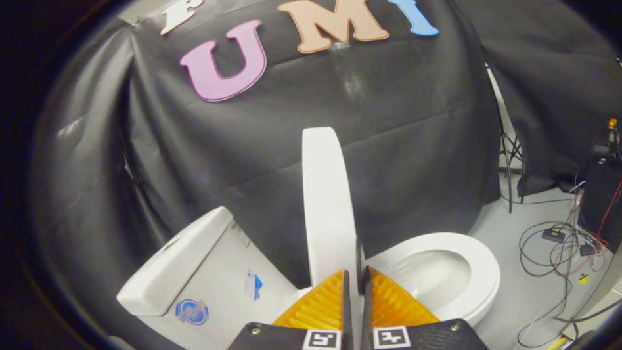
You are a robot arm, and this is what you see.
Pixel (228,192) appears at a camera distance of 72.7 cm.
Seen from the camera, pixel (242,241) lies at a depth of 43.8 cm.
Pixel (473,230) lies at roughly 87.3 cm from the camera.
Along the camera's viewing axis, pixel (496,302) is 41.2 cm out.
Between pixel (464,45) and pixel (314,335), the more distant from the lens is pixel (464,45).
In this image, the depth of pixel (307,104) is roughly 68.4 cm.
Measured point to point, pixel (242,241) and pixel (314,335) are 41.8 cm apart.
